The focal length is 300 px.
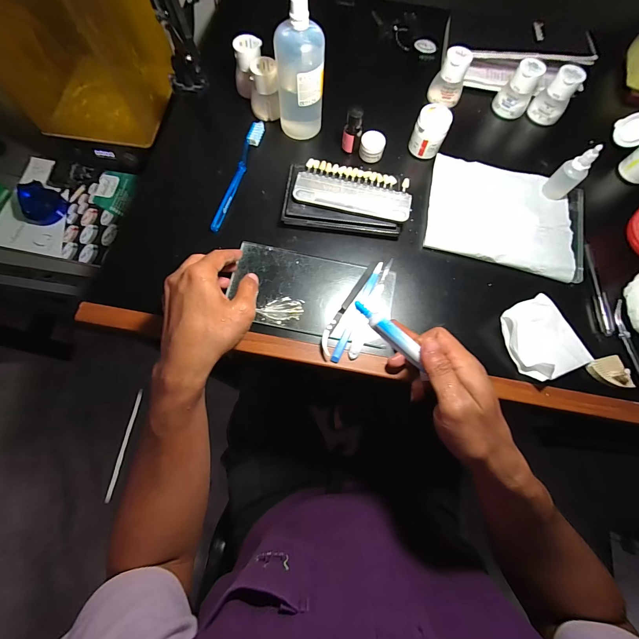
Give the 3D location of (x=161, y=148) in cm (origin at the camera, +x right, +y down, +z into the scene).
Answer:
(-25.1, -27.2, 48.4)

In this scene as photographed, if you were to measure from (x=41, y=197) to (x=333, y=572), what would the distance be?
30.63 inches

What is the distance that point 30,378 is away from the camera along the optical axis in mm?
1036

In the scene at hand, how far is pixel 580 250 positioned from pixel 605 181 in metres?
0.184

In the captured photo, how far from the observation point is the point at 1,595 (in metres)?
0.970

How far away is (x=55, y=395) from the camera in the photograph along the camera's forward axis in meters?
1.082

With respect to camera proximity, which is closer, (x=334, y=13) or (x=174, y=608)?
(x=174, y=608)

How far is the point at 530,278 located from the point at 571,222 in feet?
0.328

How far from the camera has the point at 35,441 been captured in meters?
1.032

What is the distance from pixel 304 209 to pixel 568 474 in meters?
1.236

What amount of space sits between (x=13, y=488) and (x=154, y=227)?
3.768ft

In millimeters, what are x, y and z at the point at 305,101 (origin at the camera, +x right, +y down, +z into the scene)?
(-18, -285, 399)

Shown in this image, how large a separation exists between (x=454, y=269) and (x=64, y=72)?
853 millimetres

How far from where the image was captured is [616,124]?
0.441m

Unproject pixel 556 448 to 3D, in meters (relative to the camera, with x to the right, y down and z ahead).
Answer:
(0.800, 0.436, 1.028)

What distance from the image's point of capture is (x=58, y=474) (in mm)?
1069

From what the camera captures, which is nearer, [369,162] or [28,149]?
[369,162]

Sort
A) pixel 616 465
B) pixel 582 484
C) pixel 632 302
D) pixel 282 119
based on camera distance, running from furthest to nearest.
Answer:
pixel 582 484 → pixel 616 465 → pixel 282 119 → pixel 632 302

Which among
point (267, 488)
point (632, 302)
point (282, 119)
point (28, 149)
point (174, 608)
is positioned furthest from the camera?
point (28, 149)

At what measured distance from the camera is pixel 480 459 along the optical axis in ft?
0.806

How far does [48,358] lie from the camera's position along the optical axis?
1.072 metres

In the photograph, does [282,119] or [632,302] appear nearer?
[632,302]

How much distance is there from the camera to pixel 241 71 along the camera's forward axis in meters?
0.441
